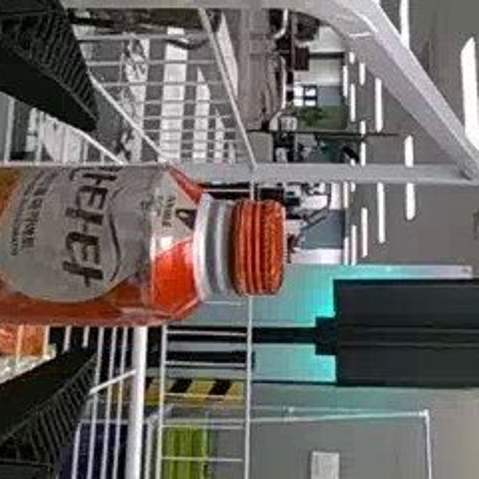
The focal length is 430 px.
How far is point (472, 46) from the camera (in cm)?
418.5
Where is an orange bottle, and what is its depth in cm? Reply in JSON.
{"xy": [70, 246], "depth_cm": 14.4}
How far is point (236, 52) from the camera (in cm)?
682.4
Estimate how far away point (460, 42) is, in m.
4.481
